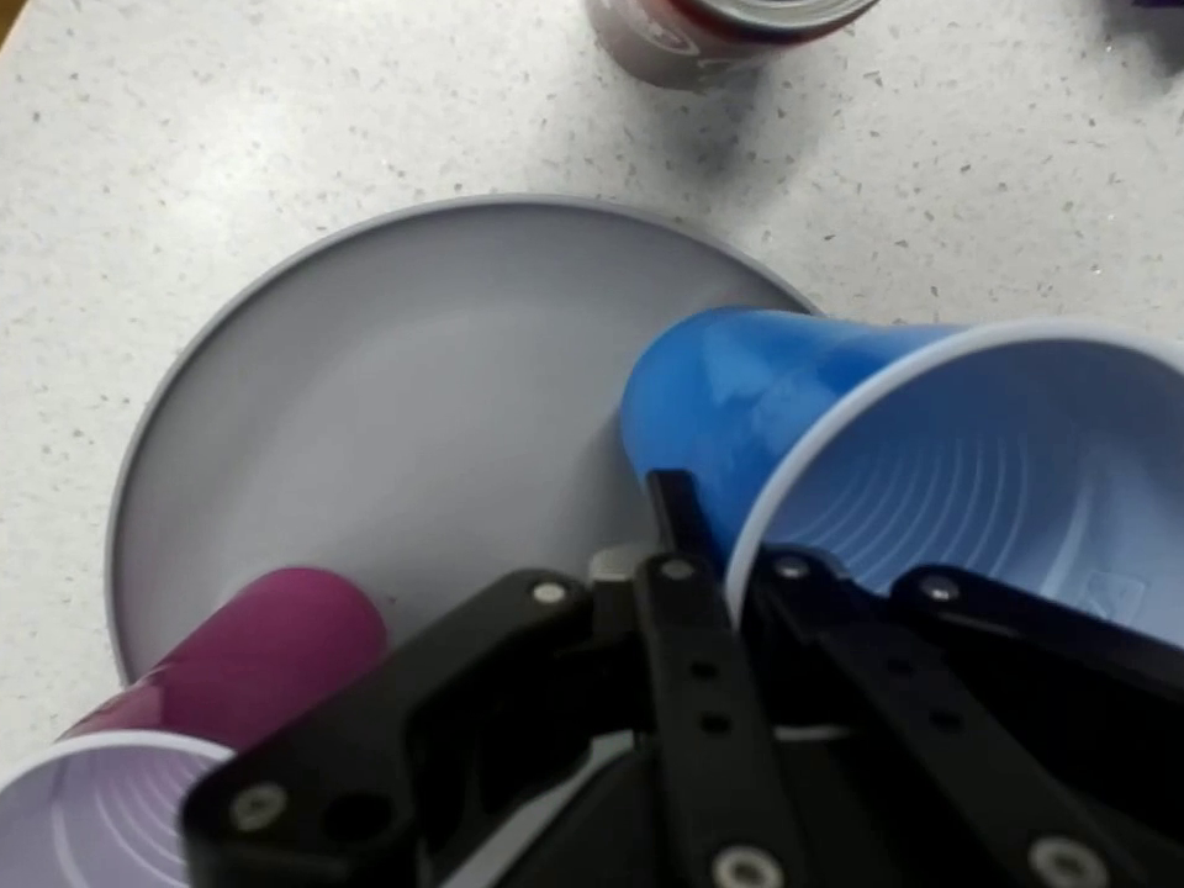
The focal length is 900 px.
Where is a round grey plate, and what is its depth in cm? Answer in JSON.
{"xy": [374, 442], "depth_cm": 28.7}
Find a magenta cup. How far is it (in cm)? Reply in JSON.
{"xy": [67, 824], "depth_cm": 22.6}
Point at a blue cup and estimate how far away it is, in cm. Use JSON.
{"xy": [1032, 452], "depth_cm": 17.4}
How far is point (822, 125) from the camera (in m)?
0.265
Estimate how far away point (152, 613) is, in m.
0.295
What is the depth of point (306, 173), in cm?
26.8
